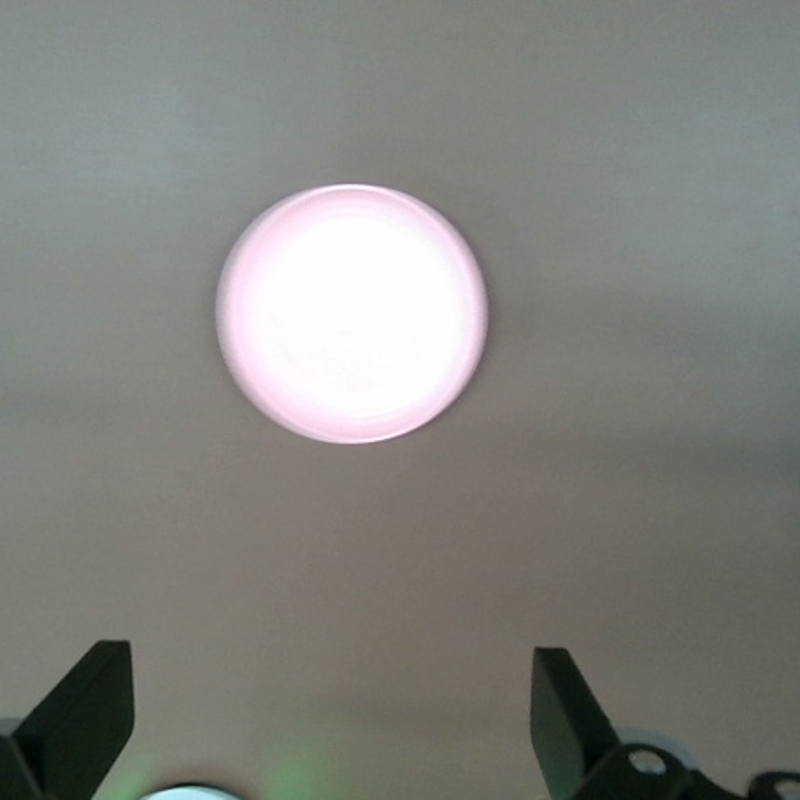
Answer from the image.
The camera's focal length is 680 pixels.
Estimate how much forward motion is left before the fingertips draw level with the pink plate at [355, 314]. Measure in centimeters. 38.8 cm
